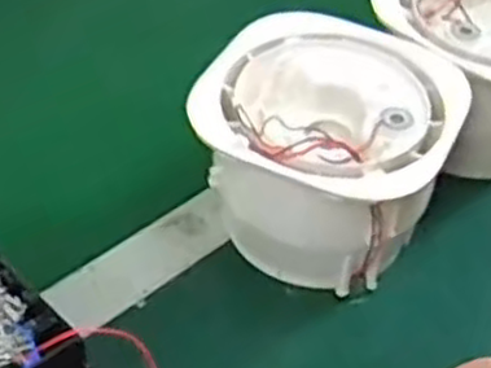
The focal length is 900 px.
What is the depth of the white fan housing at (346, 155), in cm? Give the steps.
Edges: (369, 26), (260, 271)
True size ≈ 15.8 cm
Apparent size = √((369 − 260)² + (271 − 26)²) = 268 px
Distance = focal length × true size / apparent size = 900 × 15.8 / 268 = 53.1 cm
